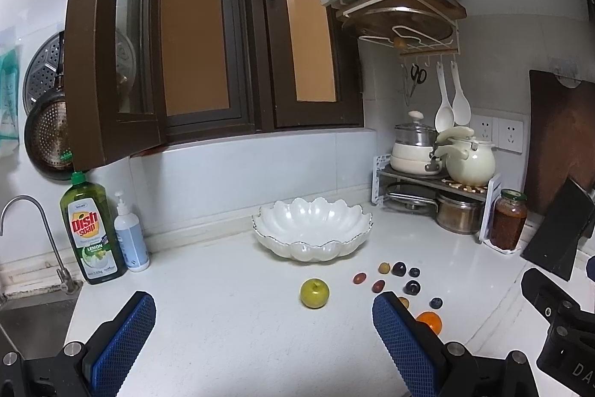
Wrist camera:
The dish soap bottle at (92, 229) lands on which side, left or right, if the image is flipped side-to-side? right
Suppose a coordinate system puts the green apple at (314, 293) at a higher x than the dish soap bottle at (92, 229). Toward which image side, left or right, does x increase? right
